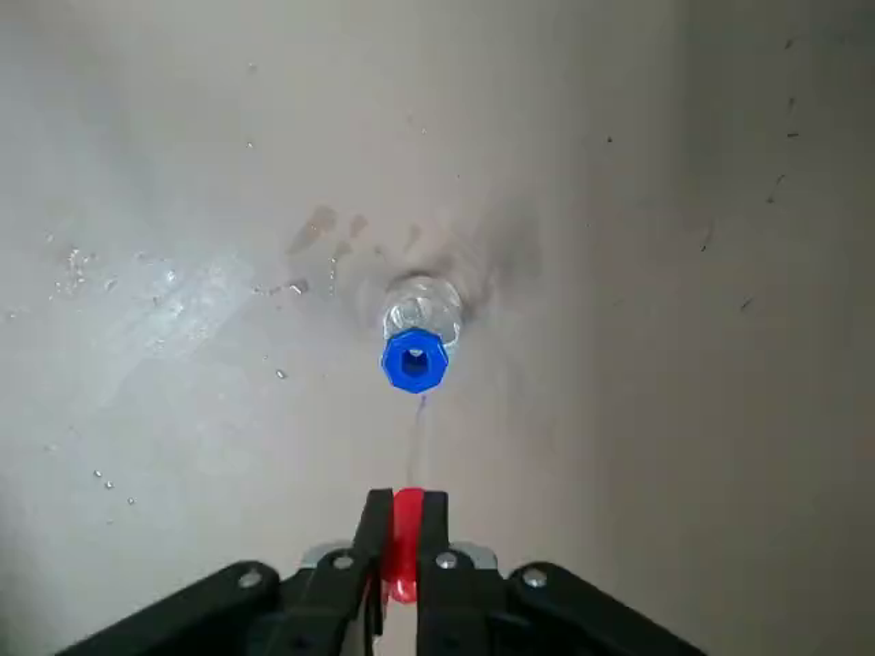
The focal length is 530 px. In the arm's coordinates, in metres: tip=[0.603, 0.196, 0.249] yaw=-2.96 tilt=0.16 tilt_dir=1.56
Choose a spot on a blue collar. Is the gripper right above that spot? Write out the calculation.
Blue collar: pixel (413, 358)
Where the gripper would land: (432, 363)
Error right in the image ~ -0.011 m
Error up in the image ~ 0.000 m
Image right, in the arm's axes = (cos(yaw), sin(yaw)) = (cos(-2.96), sin(-2.96)) = (-0.984, -0.181)
Image up, in the arm's axes = (-sin(yaw), cos(yaw)) = (0.181, -0.984)
Move = error right * image right + error up * image up = -0.011 * (-0.984, -0.181) + 0.000 * (0.181, -0.984) = (0.011, 0.002) m
Goal = tip + move = (0.603, 0.196) + (0.011, 0.002) = (0.614, 0.198) m
Length of the move = sqrt(0.011**2 + 0.002**2) = 0.011 m
Lined up (within 0.02 m)? 0.011 < 0.02, so yes
